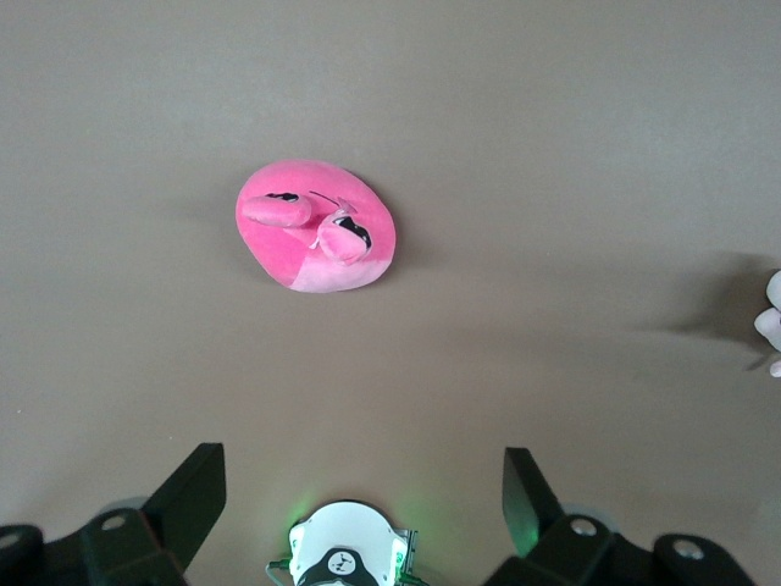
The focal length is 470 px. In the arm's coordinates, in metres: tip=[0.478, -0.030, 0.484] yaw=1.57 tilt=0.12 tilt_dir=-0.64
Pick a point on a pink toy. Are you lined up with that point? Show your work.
Pink toy: pixel (313, 225)
Spot straight below the gripper: (411, 280)
Gap right in the image ≈ -0.089 m
Gap up in the image ≈ 0.078 m
Image right, in the arm's axes = (cos(yaw), sin(yaw)) = (cos(1.57), sin(1.57)) = (0.001, 1.000)
Image up, in the arm's axes = (-sin(yaw), cos(yaw)) = (-1.000, 0.001)
Move = gap right × image right + gap up × image up = -0.089 × (0.001, 1.000) + 0.078 × (-1.000, 0.001) = (-0.078, -0.089) m
Target = tip + move = (0.478, -0.030) + (-0.078, -0.089) = (0.400, -0.119) m
Length of the move = √((-0.078)² + (-0.089)²) = 0.118 m
Lined up (within 0.02 m)? 0.118 ≥ 0.02, so no
